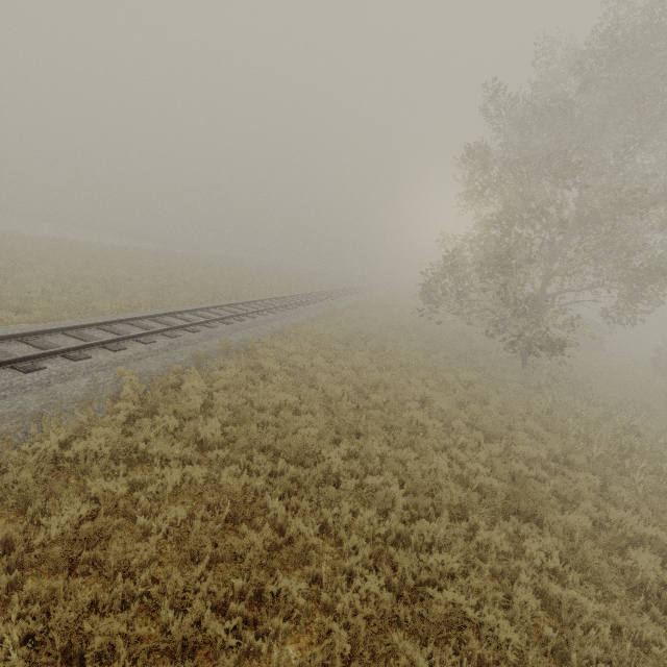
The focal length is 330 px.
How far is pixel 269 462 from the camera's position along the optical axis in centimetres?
722

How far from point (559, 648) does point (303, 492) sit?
4154 mm

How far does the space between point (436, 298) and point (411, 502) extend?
15.3 m

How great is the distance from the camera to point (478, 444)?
995 cm

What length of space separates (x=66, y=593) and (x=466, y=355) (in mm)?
18869

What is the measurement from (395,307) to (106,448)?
29985mm

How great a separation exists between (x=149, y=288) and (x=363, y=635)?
2118 cm

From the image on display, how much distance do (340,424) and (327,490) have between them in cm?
289

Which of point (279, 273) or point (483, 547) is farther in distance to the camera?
point (279, 273)

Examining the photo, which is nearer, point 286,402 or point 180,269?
point 286,402

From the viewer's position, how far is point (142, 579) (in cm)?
407

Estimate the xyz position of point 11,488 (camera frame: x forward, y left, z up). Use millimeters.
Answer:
(5105, 4922, -2369)

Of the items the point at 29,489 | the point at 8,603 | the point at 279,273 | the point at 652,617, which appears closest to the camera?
the point at 8,603

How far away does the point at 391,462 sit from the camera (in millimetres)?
7336

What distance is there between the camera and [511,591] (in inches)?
202

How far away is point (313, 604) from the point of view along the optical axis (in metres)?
4.34

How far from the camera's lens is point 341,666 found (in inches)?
154

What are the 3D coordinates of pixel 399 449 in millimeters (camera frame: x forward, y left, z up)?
(7992, -1586, -2785)

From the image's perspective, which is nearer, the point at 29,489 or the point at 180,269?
the point at 29,489

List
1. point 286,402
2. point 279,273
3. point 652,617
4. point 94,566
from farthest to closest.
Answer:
point 279,273
point 286,402
point 652,617
point 94,566

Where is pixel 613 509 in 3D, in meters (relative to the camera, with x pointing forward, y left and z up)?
(6.99, -5.86, -3.68)

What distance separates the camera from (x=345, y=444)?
7.96 meters

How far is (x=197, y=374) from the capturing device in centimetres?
948
